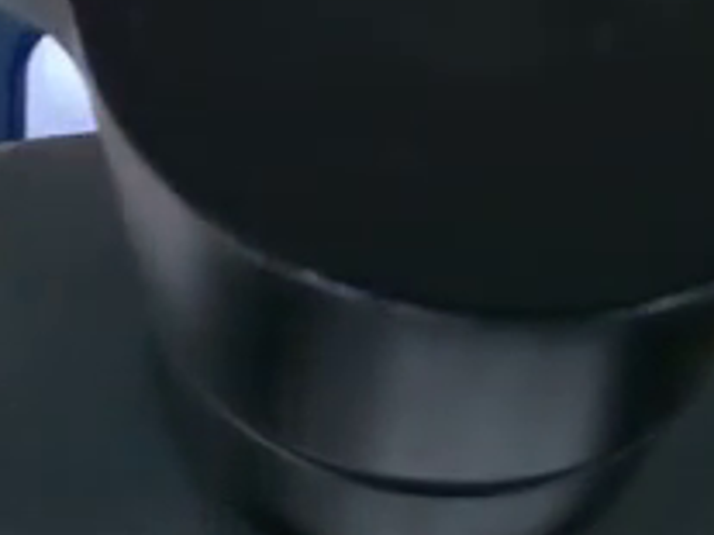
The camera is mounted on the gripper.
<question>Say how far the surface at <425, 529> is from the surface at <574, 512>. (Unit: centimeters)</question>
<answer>~1.1 centimeters</answer>
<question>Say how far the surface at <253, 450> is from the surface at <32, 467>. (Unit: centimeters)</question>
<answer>~2.0 centimeters</answer>
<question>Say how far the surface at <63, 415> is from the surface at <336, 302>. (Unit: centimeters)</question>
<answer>~3.5 centimeters</answer>
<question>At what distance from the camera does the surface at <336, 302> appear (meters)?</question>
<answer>Roughly 0.044 meters from the viewpoint.</answer>
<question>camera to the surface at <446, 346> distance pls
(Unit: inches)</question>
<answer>Close to 1.8 inches.</answer>
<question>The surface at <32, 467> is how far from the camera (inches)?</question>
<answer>The depth is 2.8 inches.</answer>
